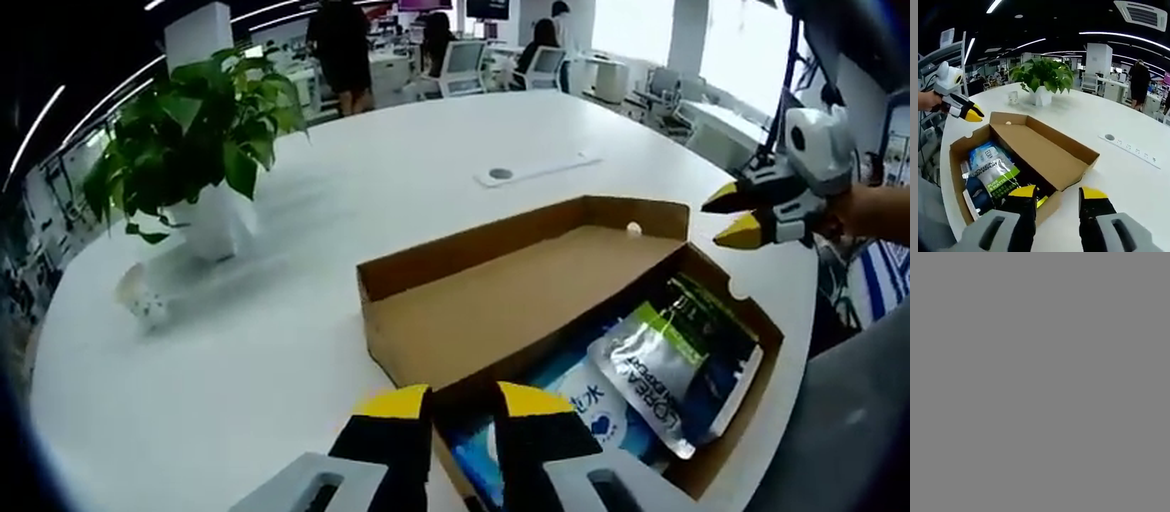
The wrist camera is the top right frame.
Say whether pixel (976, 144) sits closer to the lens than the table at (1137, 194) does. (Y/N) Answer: N.
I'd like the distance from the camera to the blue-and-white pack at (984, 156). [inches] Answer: 10.8 inches.
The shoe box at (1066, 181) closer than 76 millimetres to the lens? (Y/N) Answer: N.
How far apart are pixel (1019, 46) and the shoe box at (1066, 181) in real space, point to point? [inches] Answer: 270.3 inches.
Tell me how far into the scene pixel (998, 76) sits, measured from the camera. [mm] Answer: 5217 millimetres.
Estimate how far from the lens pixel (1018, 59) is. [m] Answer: 5.993 metres.
